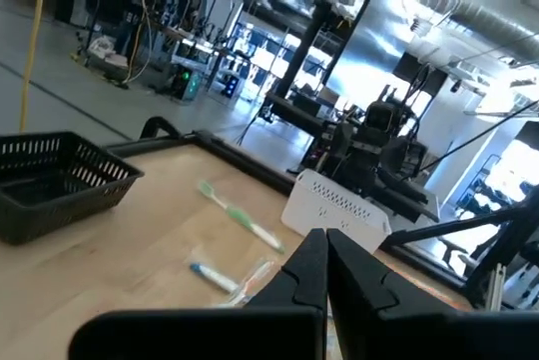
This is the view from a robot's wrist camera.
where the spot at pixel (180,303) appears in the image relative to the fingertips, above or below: below
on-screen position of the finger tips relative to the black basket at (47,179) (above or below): below
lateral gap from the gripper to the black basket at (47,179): 0.298 m to the left
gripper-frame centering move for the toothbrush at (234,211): 0.110 m to the left; 0.172 m down
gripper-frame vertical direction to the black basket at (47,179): down
